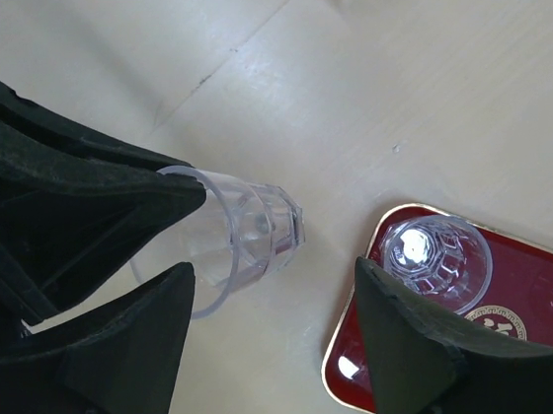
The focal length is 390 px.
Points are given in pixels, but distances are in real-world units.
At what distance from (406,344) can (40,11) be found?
0.368m

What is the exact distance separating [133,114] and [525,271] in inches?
12.99

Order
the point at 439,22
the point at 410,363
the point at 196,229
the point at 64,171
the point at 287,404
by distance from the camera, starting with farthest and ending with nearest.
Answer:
1. the point at 287,404
2. the point at 439,22
3. the point at 196,229
4. the point at 64,171
5. the point at 410,363

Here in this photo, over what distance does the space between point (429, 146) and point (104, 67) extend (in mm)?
262

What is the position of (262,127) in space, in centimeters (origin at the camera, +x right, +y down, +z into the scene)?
(-1.1, -6.2, 30.6)

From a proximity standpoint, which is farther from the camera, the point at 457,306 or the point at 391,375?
the point at 457,306

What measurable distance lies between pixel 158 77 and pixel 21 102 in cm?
19.4

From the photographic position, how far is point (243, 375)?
1.061ft

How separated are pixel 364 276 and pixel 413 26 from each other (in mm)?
235

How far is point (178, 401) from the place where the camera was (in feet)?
1.088

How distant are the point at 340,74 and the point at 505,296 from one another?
21.3cm

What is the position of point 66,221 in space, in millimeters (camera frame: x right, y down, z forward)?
(-74, 5, 138)

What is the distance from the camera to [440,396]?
0.212 feet

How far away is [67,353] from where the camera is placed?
0.066m

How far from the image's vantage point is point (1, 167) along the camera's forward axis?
95mm

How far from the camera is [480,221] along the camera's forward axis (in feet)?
0.963

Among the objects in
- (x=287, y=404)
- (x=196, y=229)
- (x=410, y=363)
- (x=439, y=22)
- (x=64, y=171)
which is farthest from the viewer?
(x=287, y=404)

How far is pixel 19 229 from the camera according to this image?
0.127 meters

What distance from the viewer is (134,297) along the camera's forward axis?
105mm

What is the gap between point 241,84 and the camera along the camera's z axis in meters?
0.305

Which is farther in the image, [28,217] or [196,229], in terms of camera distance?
[196,229]

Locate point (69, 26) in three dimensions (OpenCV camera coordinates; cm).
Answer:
(-16.4, -14.4, 31.6)

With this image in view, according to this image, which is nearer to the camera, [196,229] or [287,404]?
[196,229]
